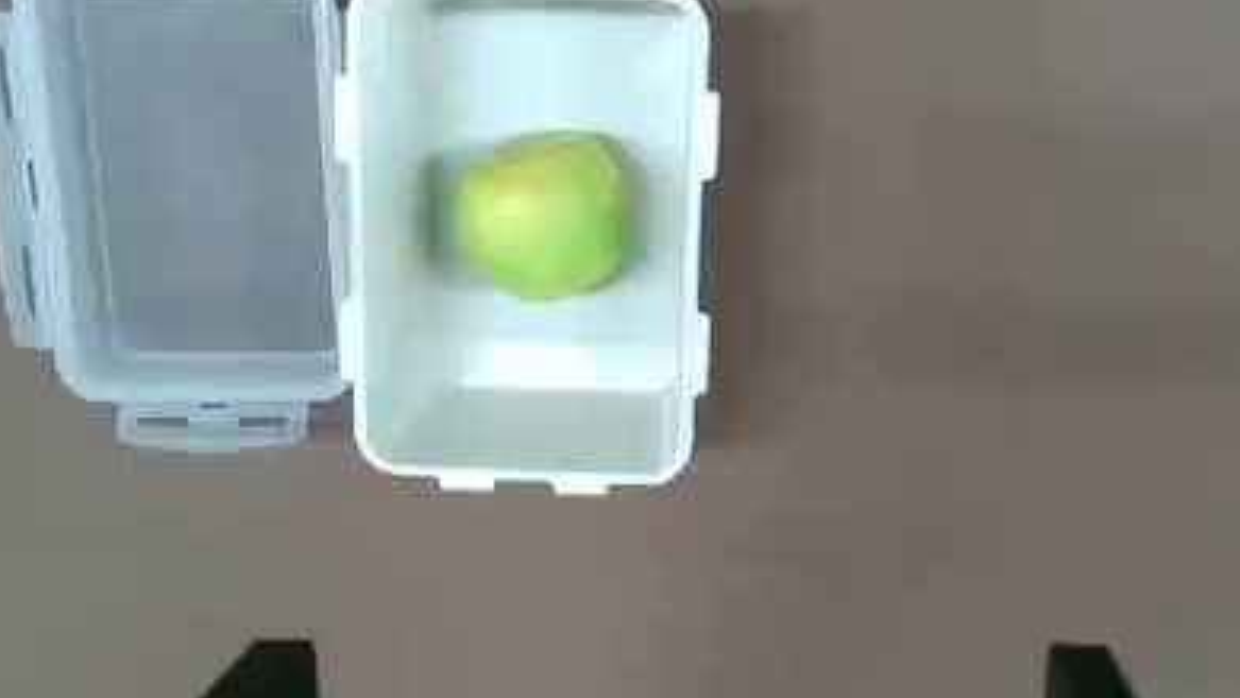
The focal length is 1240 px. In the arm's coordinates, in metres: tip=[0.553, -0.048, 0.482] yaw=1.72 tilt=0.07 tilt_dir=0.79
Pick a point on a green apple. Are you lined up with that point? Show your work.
Green apple: pixel (540, 211)
Going straight down, the gripper lands at: (716, 194)
Gap right in the image: about -0.075 m
Gap up in the image: about 0.006 m
Image right, in the arm's axes = (cos(yaw), sin(yaw)) = (cos(1.72), sin(1.72)) = (-0.149, 0.989)
Image up, in the arm's axes = (-sin(yaw), cos(yaw)) = (-0.989, -0.149)
Move = gap right * image right + gap up * image up = -0.075 * (-0.149, 0.989) + 0.006 * (-0.989, -0.149) = (0.005, -0.075) m
Goal = tip + move = (0.553, -0.048) + (0.005, -0.075) = (0.558, -0.123) m
Length of the move = sqrt(0.005^2 + (-0.075)^2) = 0.075 m
Lined up (within 0.02 m)? 0.075 >= 0.02, so no
